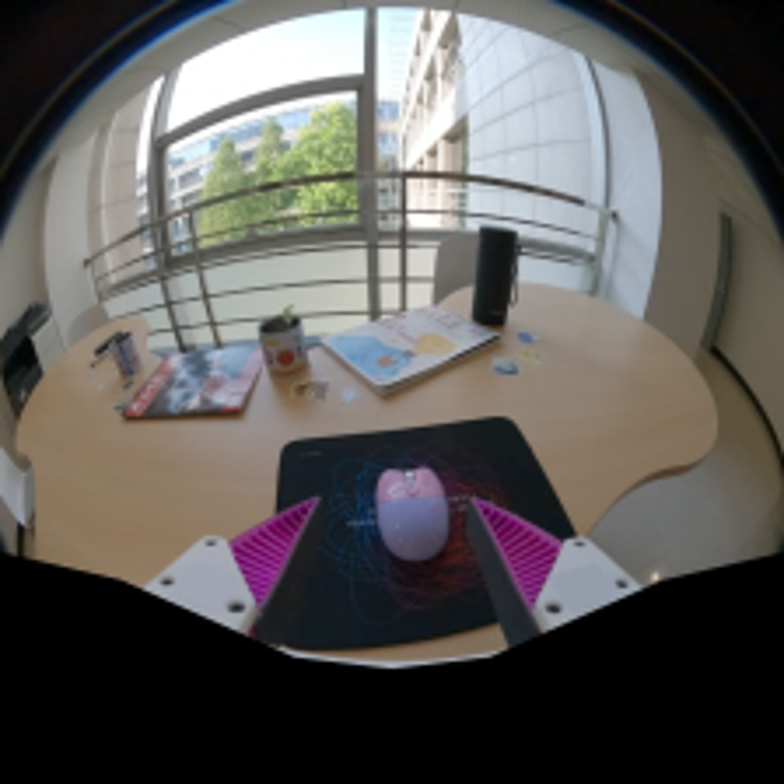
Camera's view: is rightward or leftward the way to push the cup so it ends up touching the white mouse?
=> rightward
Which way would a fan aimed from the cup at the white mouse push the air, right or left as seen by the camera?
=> right
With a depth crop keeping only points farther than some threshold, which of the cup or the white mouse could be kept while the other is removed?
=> the cup
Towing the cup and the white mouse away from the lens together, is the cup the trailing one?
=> no
